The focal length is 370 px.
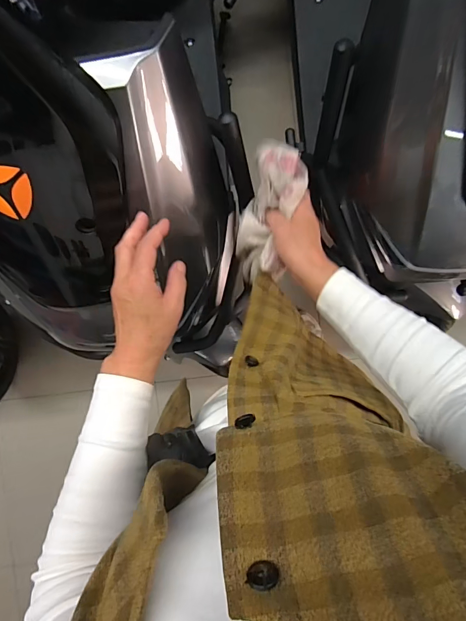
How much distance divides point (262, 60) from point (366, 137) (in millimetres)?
1058

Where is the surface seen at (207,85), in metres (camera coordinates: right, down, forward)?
(-0.061, -0.559, 0.957)

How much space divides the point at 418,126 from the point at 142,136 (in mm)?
322

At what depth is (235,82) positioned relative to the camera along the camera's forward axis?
55.14 inches

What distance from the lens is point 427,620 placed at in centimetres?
14.5

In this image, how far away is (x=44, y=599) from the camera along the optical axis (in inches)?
11.68

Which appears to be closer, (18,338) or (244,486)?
(244,486)

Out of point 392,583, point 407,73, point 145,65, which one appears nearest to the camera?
point 392,583

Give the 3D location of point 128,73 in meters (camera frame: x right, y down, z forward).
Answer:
(-0.103, -0.234, 0.383)

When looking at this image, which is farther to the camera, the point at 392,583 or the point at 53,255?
the point at 53,255

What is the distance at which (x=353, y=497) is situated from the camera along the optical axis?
19.8 centimetres

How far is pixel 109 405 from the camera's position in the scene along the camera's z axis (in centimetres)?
36.9

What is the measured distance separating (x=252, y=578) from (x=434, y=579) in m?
0.083

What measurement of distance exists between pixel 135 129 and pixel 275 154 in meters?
0.166

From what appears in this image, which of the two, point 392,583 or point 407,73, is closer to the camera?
point 392,583

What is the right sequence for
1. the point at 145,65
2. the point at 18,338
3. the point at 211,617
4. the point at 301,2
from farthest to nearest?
the point at 18,338 → the point at 301,2 → the point at 145,65 → the point at 211,617

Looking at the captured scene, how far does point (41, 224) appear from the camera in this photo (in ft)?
1.786

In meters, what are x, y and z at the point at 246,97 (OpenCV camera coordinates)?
(0.053, -0.795, 1.432)

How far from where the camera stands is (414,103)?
440 millimetres

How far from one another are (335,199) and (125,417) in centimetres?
48.3

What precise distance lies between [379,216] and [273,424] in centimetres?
41.5

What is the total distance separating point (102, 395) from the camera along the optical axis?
377mm

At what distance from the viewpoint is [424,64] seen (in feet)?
1.361
